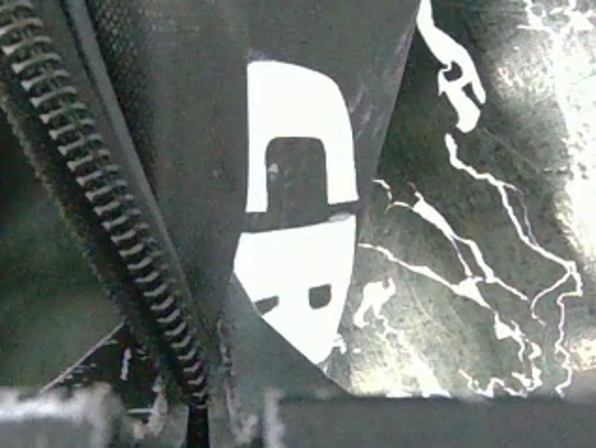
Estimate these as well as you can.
the spot at pixel <405, 379> camera depth ... 302 millimetres
farther from viewpoint the spot at pixel <220, 327> vs the spot at pixel <520, 248> ... the spot at pixel <520, 248>
depth reading for the spot at pixel <551, 253> ... 273 millimetres
